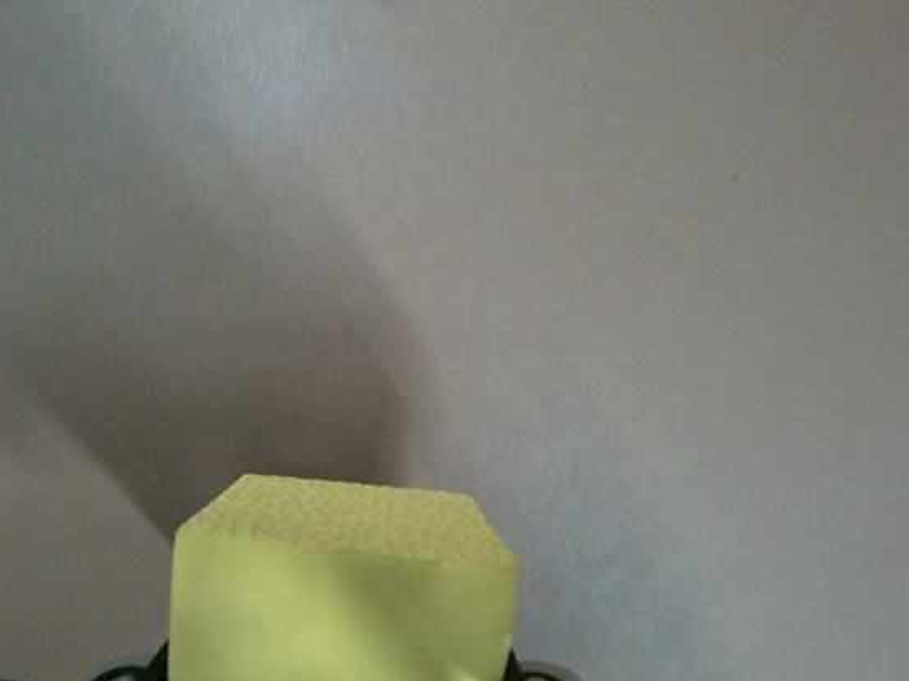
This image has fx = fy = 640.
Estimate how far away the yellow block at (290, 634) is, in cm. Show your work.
Actual span ~ 6.0 cm
Edge pixels: (172, 632), (510, 639)
Span in pixels = sqrt((510 - 172)**2 + (639 - 632)**2) = 338 px
Distance from the camera = focal length * actual span / span in pixels = 640 * 6.0 / 338 = 11.4 cm
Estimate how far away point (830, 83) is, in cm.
18.0
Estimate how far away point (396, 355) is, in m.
0.19
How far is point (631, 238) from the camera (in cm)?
18.7
